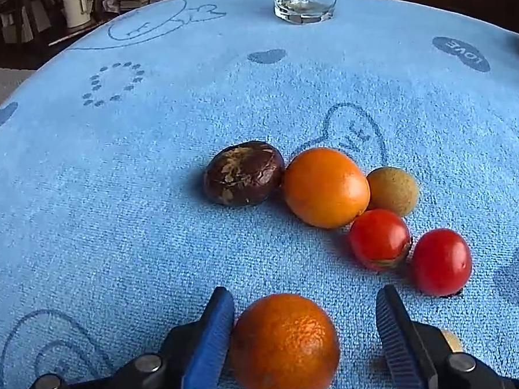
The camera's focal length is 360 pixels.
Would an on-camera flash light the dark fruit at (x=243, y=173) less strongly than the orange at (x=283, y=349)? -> yes
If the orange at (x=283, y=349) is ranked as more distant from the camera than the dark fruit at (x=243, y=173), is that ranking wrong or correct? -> wrong
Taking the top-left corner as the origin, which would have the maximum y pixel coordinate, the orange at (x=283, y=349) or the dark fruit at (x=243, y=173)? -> the orange
